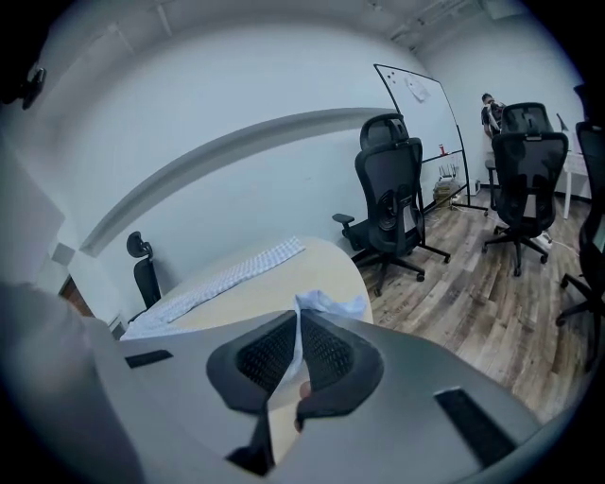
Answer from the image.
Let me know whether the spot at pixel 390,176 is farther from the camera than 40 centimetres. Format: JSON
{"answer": true}
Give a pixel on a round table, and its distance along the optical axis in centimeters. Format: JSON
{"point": [275, 283], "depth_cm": 34.8}
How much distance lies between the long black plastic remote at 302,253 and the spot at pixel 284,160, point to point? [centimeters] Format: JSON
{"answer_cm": null}
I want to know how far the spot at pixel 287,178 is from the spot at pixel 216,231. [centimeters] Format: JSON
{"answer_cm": 71.3}
